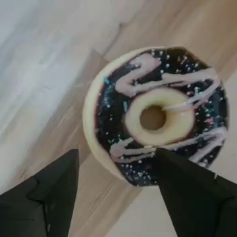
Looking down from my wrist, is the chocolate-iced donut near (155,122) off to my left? no
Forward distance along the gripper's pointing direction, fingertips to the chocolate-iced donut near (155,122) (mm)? 16 millimeters
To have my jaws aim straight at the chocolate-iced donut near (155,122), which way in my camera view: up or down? up
